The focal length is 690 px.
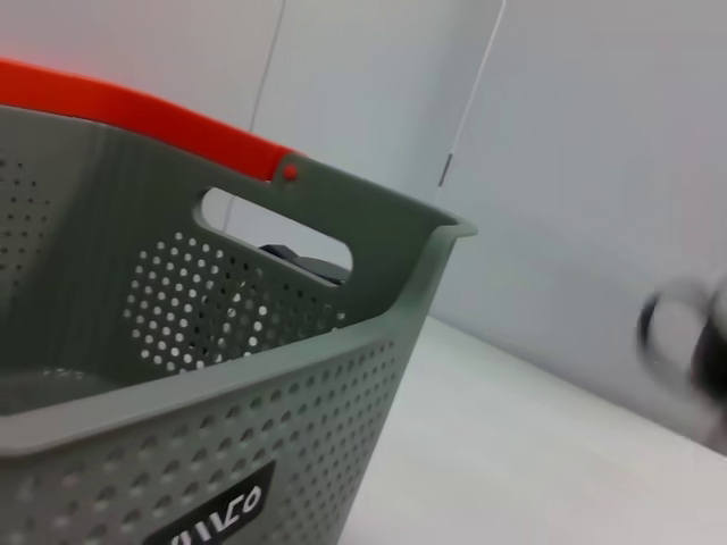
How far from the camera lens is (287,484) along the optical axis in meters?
0.243

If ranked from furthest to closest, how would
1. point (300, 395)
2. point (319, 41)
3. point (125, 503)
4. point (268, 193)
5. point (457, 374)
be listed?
point (457, 374) → point (319, 41) → point (268, 193) → point (300, 395) → point (125, 503)

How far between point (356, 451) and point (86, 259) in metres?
0.223

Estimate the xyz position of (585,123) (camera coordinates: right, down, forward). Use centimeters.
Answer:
(25.7, -17.2, 77.9)

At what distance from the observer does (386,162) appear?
2.424 feet

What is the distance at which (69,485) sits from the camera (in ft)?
0.469

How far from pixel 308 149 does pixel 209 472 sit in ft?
1.486

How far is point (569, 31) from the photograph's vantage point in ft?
2.550

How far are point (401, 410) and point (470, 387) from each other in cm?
13.0

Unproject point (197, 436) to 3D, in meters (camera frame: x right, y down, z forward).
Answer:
(-0.041, 0.041, 0.179)

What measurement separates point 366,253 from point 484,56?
53.4 centimetres

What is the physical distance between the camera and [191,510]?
7.54 inches

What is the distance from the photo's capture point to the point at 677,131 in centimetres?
73.9

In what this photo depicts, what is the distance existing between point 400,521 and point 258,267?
0.174m

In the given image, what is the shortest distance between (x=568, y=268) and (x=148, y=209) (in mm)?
533

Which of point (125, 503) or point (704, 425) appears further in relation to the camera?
point (704, 425)

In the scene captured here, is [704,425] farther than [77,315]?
Yes

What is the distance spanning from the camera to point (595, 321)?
0.796 m

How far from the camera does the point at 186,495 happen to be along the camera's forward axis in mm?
187

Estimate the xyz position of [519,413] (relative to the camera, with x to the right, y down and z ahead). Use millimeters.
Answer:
(153, 128, 650)

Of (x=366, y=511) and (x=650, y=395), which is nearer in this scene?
(x=366, y=511)

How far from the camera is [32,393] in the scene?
41.7cm

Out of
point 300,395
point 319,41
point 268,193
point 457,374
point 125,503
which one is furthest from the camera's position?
point 457,374
